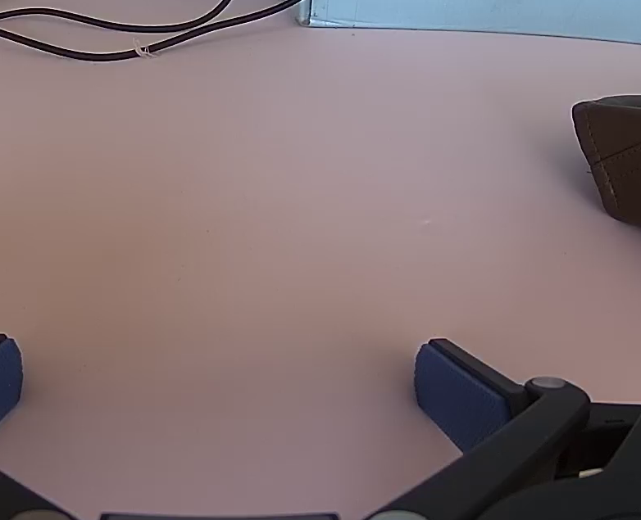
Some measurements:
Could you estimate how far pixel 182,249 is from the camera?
7.3 in
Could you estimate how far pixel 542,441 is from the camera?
3.0 in
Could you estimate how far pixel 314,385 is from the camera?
6.1 in
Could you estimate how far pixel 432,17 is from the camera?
13.4 in
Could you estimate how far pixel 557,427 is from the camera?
3.1 in
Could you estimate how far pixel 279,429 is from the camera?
5.7 in
